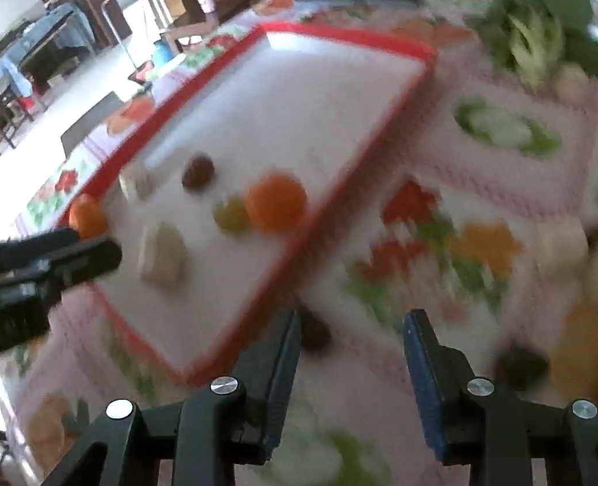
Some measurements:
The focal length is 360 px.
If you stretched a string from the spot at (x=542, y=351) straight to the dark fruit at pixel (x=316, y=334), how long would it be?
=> Approximately 11.7 cm.
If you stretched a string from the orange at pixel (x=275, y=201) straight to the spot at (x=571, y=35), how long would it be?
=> Approximately 34.3 cm.
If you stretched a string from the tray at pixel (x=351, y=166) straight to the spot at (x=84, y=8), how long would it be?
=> Approximately 396.8 cm.
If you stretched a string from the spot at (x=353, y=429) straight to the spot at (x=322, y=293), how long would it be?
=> Approximately 7.5 cm.
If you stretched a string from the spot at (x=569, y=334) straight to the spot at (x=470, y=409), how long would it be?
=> Approximately 12.5 cm.
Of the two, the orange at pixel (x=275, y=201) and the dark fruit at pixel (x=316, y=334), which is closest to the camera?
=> The dark fruit sits closer.
